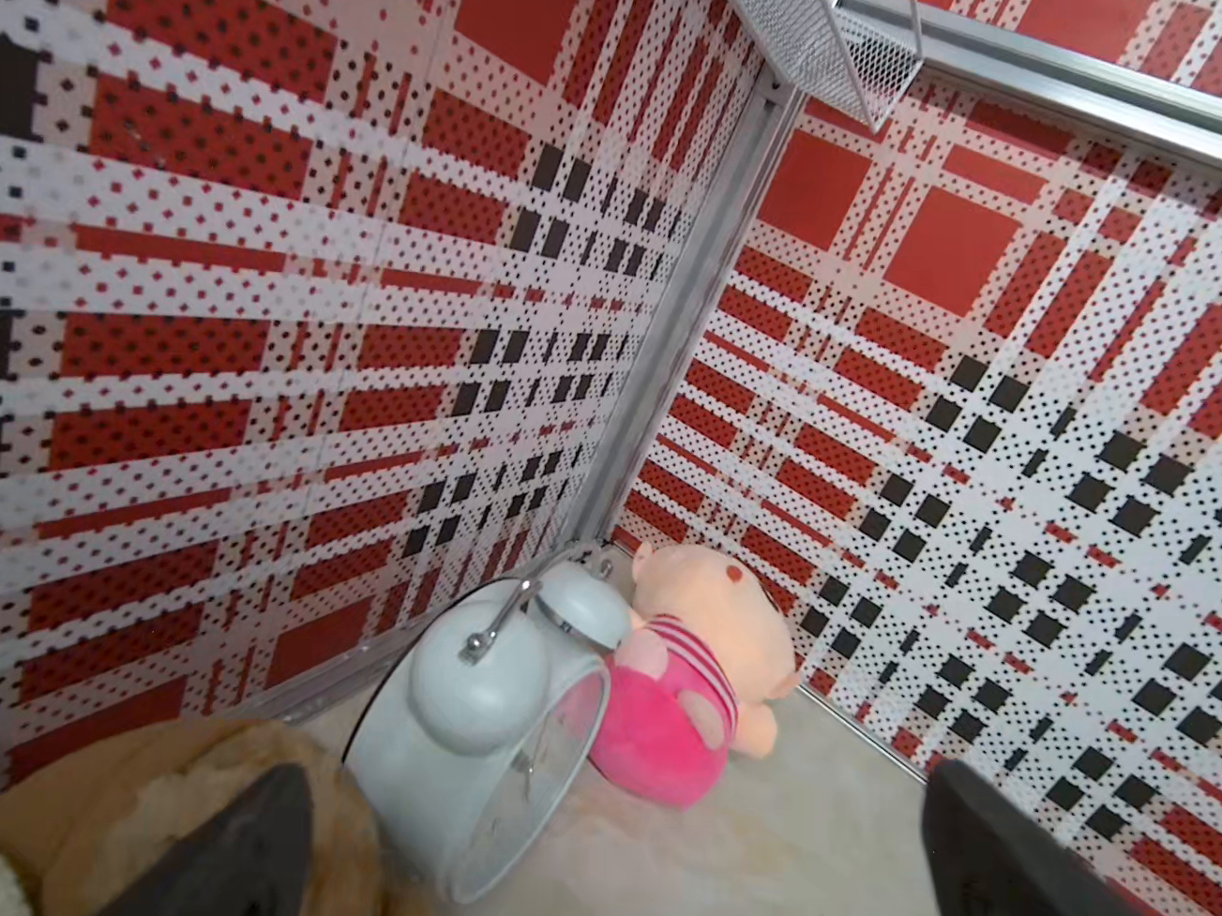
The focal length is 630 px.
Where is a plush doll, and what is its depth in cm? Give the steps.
Pixel: (700, 665)
Endpoints: (674, 806), (730, 558)
Apparent span = sqrt((730 - 674)^2 + (806 - 558)^2) = 254 px
Actual span ≈ 14.6 cm
Distance from the camera = focal length * actual span / apparent span = 630 * 14.6 / 254 = 36.2 cm
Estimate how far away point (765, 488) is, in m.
0.57
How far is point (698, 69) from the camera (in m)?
0.42
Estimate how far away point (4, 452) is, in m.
0.20
